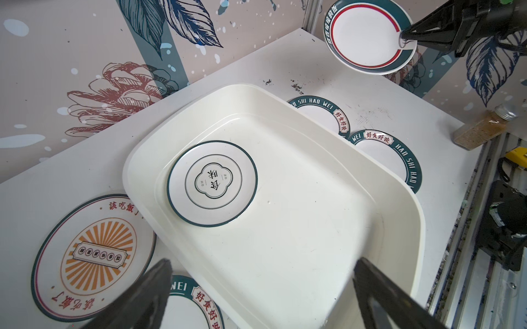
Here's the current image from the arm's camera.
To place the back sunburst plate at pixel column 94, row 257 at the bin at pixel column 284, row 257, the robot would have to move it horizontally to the right in the image.
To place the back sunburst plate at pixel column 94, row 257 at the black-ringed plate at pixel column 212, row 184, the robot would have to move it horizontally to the right in the image.
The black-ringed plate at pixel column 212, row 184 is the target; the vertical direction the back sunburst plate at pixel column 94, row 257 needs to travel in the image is up.
